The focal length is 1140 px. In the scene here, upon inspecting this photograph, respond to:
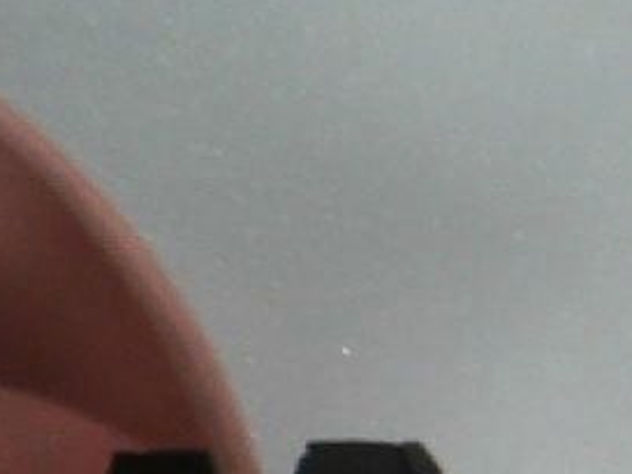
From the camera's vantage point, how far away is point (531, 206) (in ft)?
0.747

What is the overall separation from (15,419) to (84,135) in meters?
0.086

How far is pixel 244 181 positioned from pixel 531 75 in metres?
0.061

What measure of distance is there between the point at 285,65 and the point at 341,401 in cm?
6.8

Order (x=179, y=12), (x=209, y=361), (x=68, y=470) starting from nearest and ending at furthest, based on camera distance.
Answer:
(x=68, y=470) < (x=209, y=361) < (x=179, y=12)

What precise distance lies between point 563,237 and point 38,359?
0.114 meters

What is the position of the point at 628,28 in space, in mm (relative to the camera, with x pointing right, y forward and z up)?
(62, 232, 42)

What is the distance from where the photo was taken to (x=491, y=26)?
23.2 centimetres

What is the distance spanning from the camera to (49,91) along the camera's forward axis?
228mm

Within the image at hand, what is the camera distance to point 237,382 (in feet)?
0.721

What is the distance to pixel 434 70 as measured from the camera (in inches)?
9.07

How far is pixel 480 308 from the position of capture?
225 mm

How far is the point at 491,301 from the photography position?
0.225 m

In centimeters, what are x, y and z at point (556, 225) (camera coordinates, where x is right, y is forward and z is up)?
(4.7, 22.7, 0.2)

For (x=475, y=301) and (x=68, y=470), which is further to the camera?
(x=475, y=301)

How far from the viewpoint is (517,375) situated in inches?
8.81

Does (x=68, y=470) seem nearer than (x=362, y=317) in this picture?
Yes

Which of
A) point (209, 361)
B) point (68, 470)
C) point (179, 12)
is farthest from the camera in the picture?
point (179, 12)

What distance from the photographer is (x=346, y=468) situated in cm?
10.9

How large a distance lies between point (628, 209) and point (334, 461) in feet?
0.441

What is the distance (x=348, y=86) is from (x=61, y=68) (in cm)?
5.8

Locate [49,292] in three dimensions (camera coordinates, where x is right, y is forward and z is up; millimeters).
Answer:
(-36, 151, -7)

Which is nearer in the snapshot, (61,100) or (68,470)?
(68,470)
